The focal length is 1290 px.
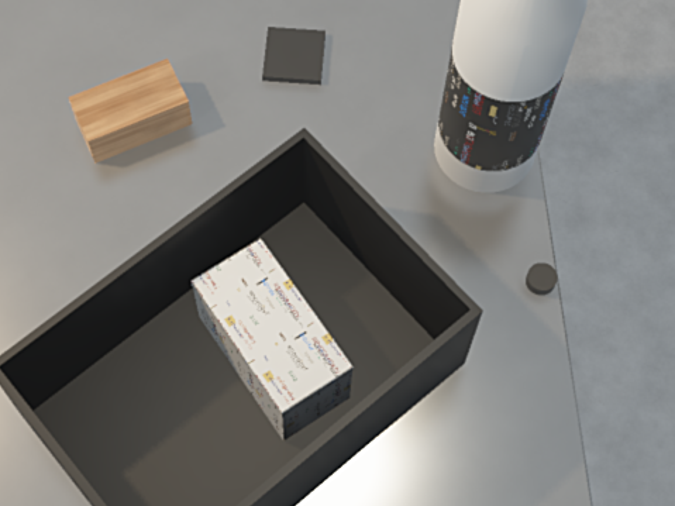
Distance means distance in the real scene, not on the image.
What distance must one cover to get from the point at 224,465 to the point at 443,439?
17.3 cm

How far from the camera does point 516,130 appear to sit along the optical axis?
3.321ft

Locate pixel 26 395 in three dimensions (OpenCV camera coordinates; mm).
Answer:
(-241, 110, 989)

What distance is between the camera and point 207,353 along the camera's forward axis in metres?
1.045

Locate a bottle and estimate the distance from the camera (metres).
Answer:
(509, 54), 0.912 metres

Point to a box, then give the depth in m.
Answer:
(272, 338), 0.967 m

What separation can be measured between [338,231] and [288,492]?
0.238 metres

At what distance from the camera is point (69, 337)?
3.167 ft

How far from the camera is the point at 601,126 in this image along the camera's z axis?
2136 millimetres

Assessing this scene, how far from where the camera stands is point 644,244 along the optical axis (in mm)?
2052

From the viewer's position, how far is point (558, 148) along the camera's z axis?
211.8 cm

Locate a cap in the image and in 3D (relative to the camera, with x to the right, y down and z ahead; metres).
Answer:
(541, 279), at (0.168, 0.022, 1.068)

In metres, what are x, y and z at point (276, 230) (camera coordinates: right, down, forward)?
(-0.051, -0.019, 1.090)

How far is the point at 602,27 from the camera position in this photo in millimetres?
2213

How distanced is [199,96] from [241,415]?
11.73 inches

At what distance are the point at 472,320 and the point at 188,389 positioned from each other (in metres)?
0.245

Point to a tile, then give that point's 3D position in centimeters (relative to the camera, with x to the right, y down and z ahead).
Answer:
(293, 55), at (-3.9, -17.8, 115.4)

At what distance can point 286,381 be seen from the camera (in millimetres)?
954
